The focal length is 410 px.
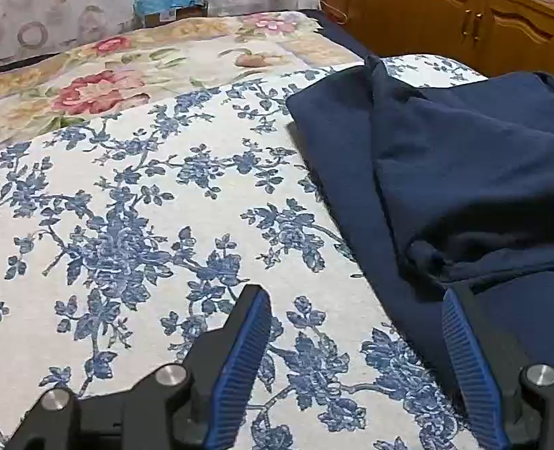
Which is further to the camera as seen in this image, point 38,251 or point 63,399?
point 38,251

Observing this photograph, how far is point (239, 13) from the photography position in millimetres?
1925

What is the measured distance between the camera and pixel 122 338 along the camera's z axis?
0.191m

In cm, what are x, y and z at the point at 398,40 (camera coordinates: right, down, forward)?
(51.9, -82.2, 164.8)

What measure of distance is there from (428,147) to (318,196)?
0.077 meters

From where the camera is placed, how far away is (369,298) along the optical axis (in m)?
0.206

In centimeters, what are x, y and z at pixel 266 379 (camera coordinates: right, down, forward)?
(-0.7, 7.0, 17.9)

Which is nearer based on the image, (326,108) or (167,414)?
(167,414)

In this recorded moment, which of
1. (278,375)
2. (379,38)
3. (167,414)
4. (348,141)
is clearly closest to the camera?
(167,414)

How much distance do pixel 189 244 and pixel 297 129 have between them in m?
0.135

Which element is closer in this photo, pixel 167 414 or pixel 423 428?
pixel 167 414

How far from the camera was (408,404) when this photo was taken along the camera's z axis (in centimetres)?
16.6

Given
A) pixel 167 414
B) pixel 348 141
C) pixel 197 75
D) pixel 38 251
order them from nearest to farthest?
pixel 167 414
pixel 38 251
pixel 348 141
pixel 197 75

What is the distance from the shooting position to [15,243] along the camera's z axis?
0.234 m

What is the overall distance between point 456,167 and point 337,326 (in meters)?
0.118

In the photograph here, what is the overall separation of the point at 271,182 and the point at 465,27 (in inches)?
55.14

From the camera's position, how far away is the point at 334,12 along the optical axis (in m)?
2.029

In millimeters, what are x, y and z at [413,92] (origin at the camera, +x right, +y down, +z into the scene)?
(95, -94, 270)

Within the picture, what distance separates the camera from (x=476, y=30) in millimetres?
1232

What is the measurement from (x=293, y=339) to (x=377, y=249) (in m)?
0.070

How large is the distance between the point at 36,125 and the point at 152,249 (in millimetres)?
861

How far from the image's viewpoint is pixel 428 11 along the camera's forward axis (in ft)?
4.633

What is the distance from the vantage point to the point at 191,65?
107.1cm
